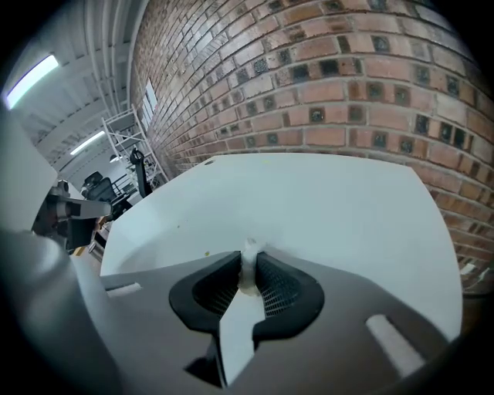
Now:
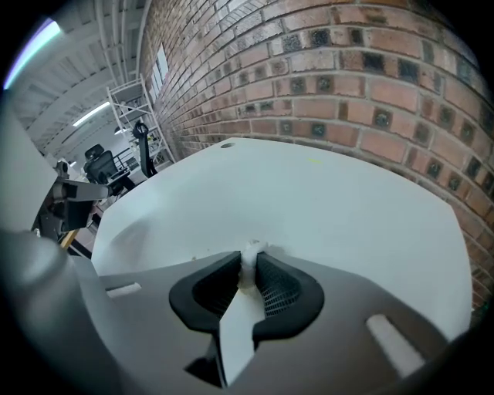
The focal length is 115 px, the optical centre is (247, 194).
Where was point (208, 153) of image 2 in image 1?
[197, 169]
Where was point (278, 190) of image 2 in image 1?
[234, 184]
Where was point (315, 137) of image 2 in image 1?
[272, 144]
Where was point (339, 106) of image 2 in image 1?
[282, 116]
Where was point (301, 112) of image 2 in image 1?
[258, 127]
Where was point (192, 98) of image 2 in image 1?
[180, 126]
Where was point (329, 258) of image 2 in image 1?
[255, 213]
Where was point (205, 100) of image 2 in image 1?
[190, 127]
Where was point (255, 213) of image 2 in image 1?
[217, 198]
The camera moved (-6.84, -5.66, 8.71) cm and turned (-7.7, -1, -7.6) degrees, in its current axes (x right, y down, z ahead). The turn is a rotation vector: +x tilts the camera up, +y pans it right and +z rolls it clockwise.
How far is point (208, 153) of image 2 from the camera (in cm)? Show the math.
Match in image 1: (197, 169)
Lens distortion: small
Without the rotation = (197, 169) rotated by (7.7, 1, 7.6) degrees = (202, 146)
Disparity in y = 146 - 153 = -7 px, too small to triangulate
Depth by eye ≈ 38.6 cm
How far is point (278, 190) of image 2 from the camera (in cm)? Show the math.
Match in image 1: (234, 184)
Lens distortion: small
Without the rotation = (234, 184) rotated by (7.7, 1, 7.6) degrees = (238, 167)
Disparity in x = 238 - 278 = -40 px
Pixels from centre = 238 - 247 = -9 px
Depth = (focal length * move right - pixels from centre * move ahead) / disparity = (115 * (-6.84) - (-9) * 8.71) / (-40) = (-786.6 - (-78.39)) / (-40) = -708.21 / (-40) = 17.7 cm
